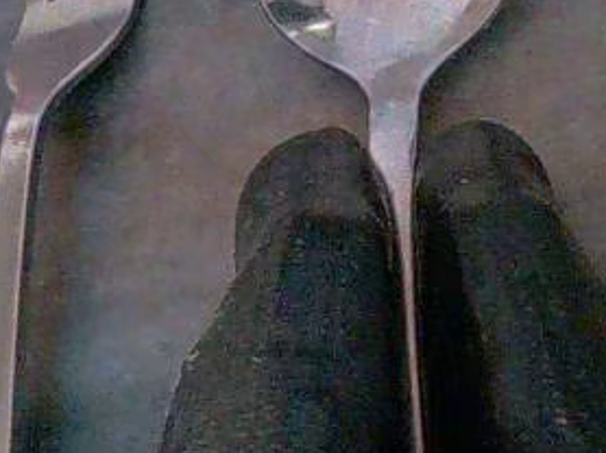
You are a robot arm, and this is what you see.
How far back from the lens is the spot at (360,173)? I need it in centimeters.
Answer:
9.9 centimeters
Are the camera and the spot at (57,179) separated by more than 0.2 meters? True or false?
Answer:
false
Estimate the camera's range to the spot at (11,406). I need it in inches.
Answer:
4.1 inches
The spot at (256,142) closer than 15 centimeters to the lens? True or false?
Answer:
true
